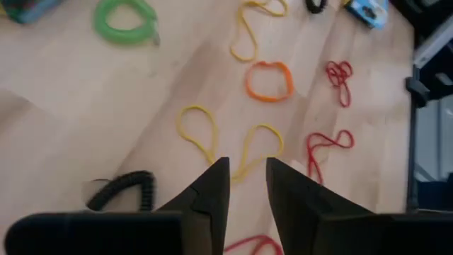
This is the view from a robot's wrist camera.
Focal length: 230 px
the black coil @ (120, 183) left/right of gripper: Left.
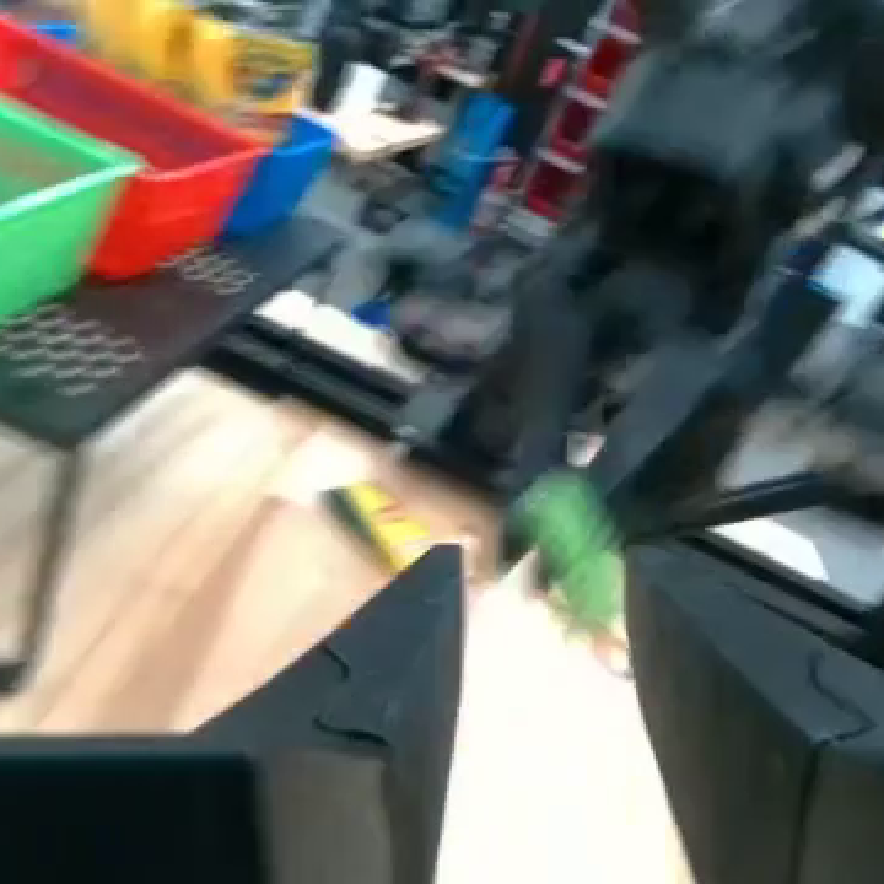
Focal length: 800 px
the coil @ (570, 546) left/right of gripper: Right.
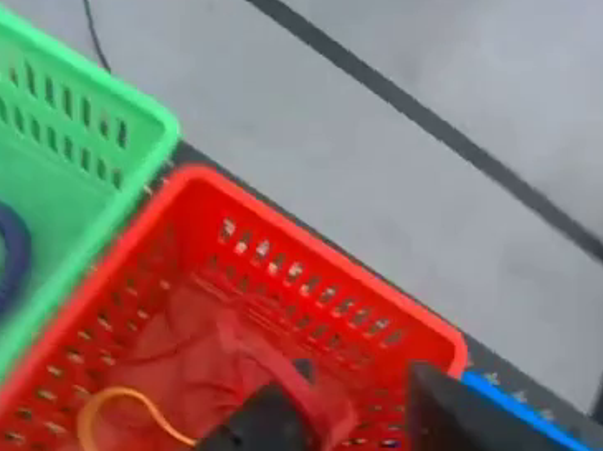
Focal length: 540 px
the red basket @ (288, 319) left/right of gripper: Left.
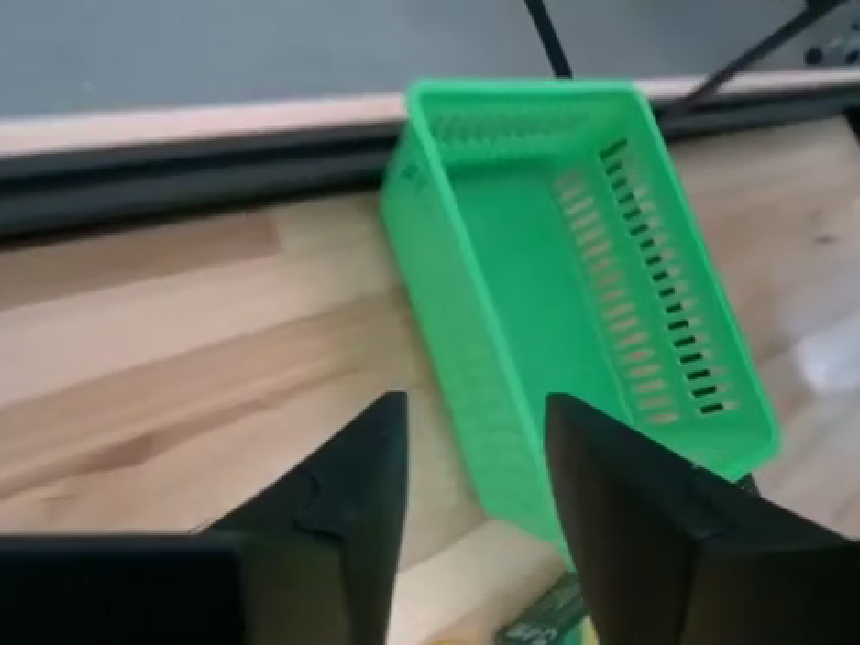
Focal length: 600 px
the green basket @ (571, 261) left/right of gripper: Right.
